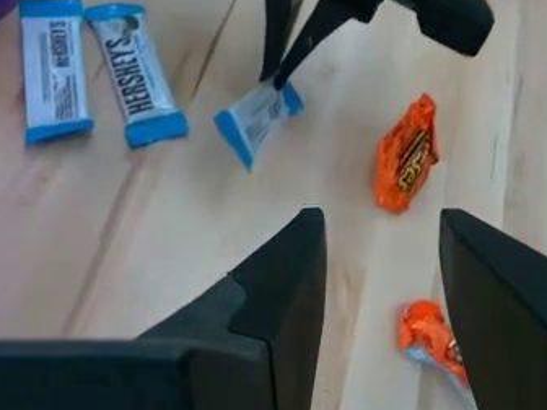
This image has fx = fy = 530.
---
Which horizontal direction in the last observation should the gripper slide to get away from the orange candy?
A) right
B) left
B)
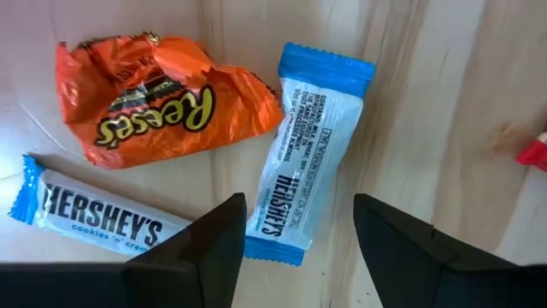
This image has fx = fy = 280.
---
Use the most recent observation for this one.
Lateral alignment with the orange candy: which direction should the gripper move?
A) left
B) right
A)
